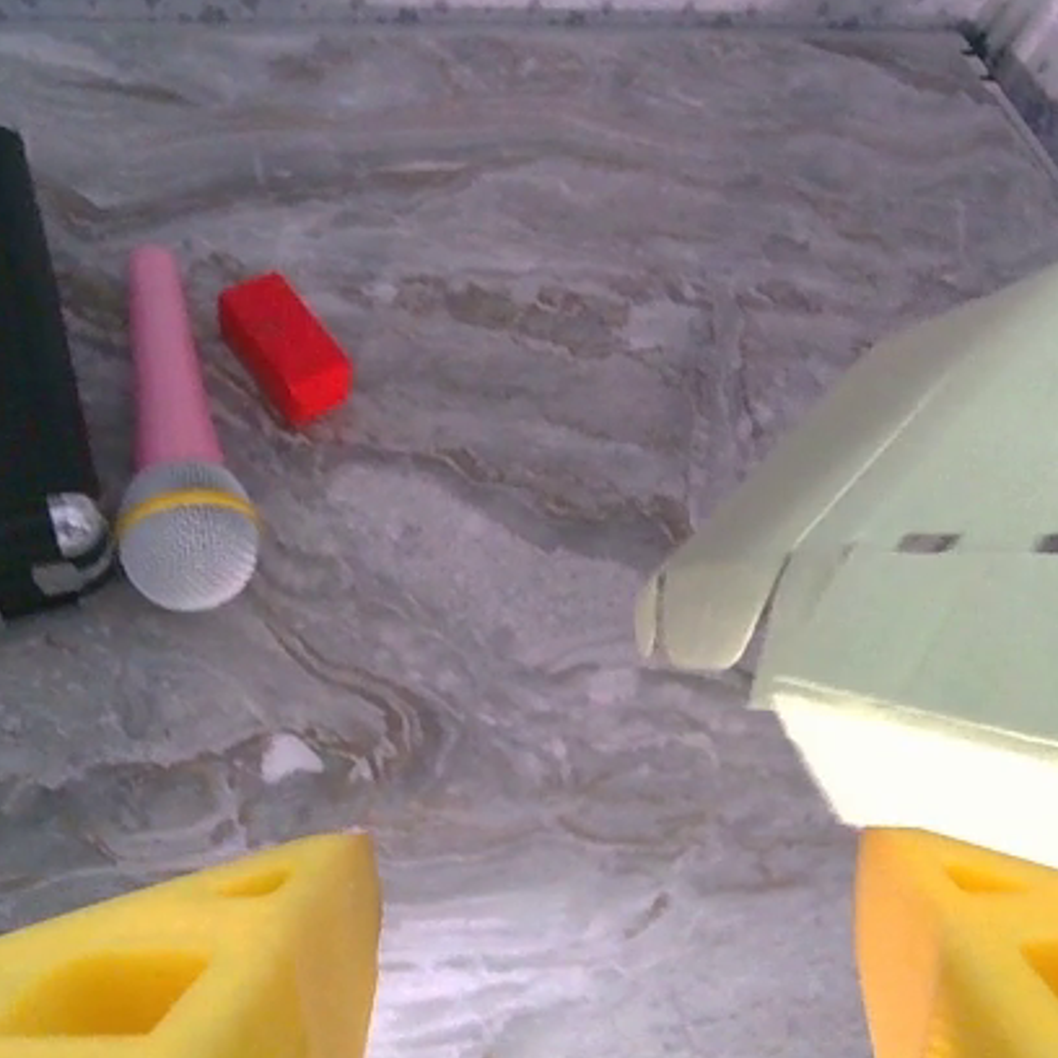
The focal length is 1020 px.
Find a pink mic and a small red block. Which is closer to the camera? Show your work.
Pink mic: pixel (185, 527), depth ≈ 36.4 cm
Small red block: pixel (289, 353), depth ≈ 43.5 cm
Compare the depths: 36.4 < 43.5
Closer: pink mic
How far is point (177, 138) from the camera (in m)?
0.517
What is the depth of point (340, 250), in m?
0.509
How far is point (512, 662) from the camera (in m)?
0.425
